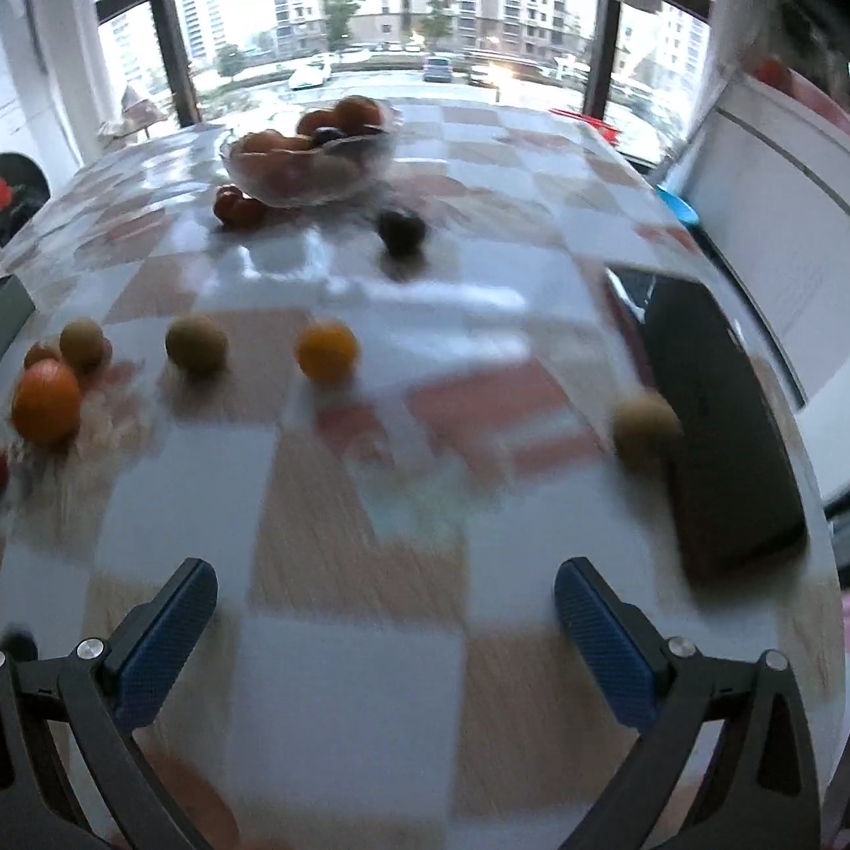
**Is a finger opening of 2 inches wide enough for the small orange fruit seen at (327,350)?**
Yes.

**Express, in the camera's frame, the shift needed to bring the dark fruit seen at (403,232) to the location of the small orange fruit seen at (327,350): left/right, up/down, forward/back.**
1.2 inches left, 2.8 inches down and 1.5 inches back.

